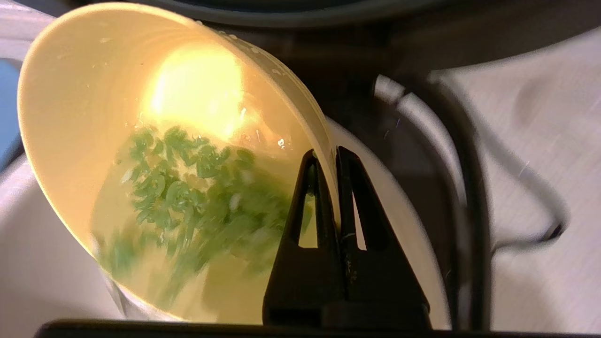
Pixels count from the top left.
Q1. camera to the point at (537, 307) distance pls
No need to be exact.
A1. 10 inches or so.

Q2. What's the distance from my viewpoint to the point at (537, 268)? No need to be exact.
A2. About 11 inches.

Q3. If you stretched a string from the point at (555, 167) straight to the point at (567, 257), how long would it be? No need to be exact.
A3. About 3 inches.

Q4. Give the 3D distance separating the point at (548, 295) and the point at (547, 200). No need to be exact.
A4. Close to 3 inches.

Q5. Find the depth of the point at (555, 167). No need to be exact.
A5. It's roughly 12 inches from the lens.

